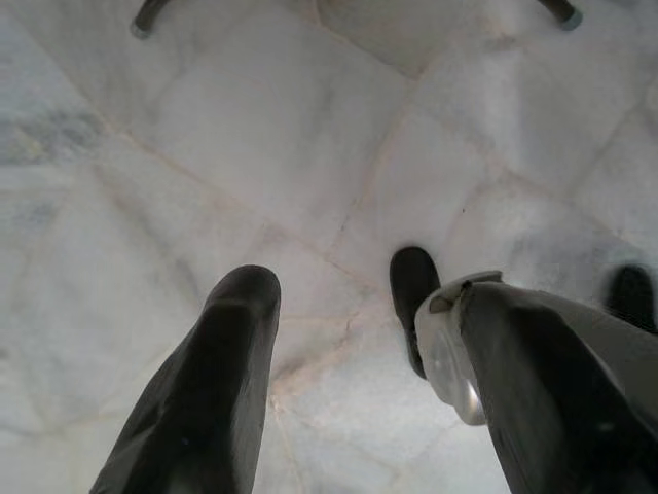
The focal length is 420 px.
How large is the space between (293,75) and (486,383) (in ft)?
2.047

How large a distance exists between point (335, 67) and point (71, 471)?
794 millimetres

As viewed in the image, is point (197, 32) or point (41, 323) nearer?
point (197, 32)

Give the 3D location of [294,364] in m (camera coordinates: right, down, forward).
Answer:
(-0.059, 0.187, 0.660)

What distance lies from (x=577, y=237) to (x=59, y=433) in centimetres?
89.2

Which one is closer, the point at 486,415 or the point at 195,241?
the point at 486,415

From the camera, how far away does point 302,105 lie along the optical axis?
25.05 inches

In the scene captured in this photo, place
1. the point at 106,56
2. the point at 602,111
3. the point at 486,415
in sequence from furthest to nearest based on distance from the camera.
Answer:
1. the point at 106,56
2. the point at 602,111
3. the point at 486,415

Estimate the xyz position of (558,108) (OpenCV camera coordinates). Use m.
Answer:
(0.329, -0.200, 0.604)

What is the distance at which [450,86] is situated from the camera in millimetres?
616

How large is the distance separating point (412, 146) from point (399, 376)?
0.350 m

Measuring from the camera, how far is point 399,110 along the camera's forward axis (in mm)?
625

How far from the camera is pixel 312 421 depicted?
0.663 m

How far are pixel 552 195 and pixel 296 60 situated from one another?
16.97 inches

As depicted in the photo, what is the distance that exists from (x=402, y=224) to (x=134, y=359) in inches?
19.10

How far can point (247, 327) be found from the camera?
7.3 cm

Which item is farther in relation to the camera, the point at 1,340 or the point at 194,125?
the point at 1,340

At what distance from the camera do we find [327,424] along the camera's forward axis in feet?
2.169

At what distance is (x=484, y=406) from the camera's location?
0.093 metres

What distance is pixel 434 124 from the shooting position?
0.621 meters

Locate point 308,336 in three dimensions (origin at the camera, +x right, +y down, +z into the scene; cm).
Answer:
(-3.6, 14.1, 65.5)

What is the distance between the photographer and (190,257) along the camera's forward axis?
0.664 metres

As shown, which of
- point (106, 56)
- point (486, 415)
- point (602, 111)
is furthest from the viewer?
point (106, 56)
